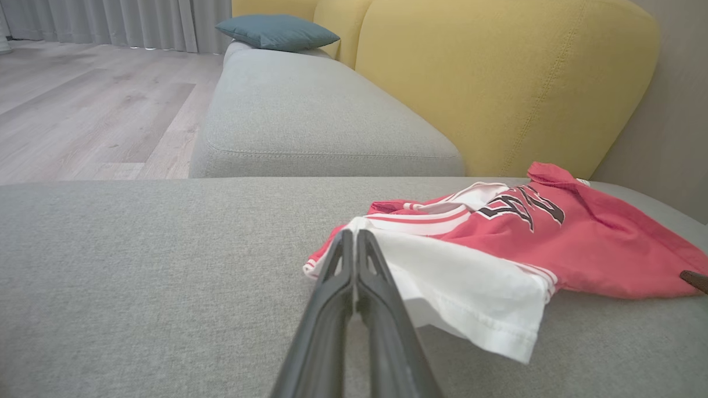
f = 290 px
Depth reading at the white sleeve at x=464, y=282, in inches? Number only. 5.2
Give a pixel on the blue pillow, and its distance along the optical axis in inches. x=277, y=31, 54.4 inches
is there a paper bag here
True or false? false
